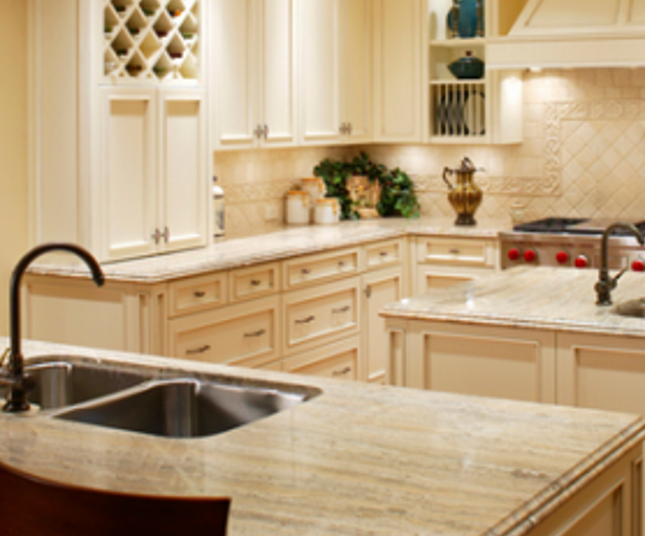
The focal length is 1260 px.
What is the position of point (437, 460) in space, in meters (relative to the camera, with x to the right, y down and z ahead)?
(0.21, 0.35, 2.25)

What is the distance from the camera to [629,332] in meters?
3.63

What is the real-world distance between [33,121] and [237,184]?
1649 mm

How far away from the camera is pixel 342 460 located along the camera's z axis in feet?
7.42

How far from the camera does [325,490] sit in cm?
208

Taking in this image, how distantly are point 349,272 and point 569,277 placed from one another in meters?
1.79

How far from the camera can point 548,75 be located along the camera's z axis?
7083mm

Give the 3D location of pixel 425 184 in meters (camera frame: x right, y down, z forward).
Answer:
(0.61, -0.50, 7.45)

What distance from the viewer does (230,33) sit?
5990 mm

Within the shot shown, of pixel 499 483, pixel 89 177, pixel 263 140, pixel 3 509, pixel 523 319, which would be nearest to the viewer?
pixel 3 509

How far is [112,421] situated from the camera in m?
2.84

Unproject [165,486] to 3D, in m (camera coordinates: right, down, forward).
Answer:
(-0.26, 0.36, 2.10)

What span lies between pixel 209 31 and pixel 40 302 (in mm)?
1450

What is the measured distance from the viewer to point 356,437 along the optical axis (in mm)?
2422

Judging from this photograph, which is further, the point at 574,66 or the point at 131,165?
the point at 574,66

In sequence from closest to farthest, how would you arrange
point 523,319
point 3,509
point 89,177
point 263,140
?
1. point 3,509
2. point 523,319
3. point 89,177
4. point 263,140

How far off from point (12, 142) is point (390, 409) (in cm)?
303

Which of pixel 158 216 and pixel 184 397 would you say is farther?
pixel 158 216

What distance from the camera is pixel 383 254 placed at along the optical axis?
668 centimetres

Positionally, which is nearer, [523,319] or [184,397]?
[184,397]

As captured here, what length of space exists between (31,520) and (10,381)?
1.04m

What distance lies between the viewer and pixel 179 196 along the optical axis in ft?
18.5

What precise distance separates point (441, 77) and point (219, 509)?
572cm
